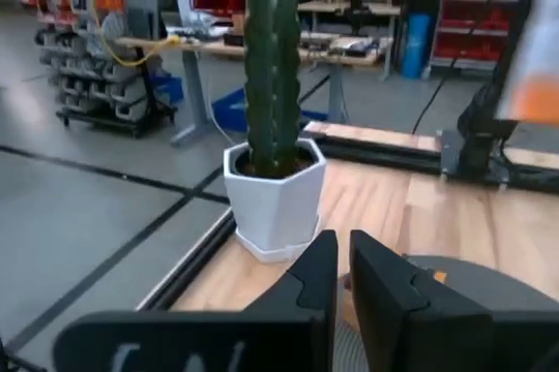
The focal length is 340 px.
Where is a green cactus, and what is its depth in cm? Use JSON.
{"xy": [272, 29], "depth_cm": 33.4}
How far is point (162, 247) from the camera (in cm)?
171.1
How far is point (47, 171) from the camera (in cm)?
235.6
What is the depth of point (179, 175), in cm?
230.7
